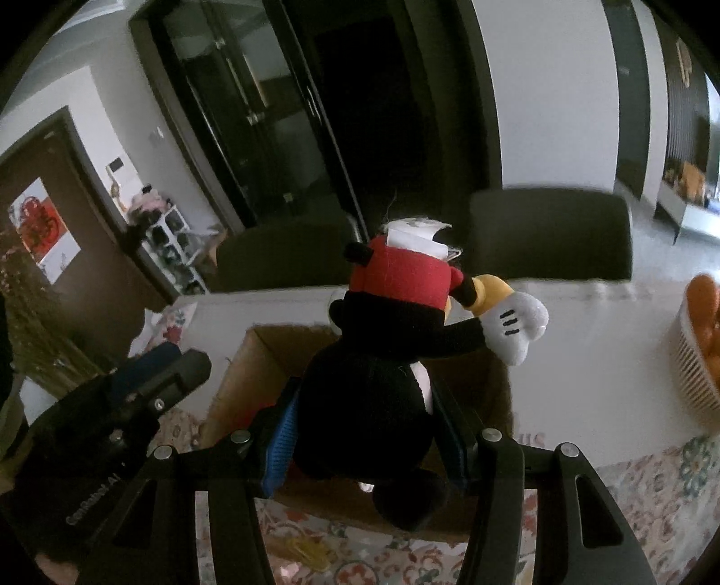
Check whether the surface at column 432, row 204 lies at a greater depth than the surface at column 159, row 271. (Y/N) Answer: N.
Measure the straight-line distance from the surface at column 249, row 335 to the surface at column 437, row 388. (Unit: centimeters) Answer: 21.1 centimetres.
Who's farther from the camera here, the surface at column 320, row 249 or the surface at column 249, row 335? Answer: The surface at column 320, row 249.
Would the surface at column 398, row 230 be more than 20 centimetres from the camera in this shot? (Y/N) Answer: N.
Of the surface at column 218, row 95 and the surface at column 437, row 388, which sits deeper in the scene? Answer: The surface at column 218, row 95.
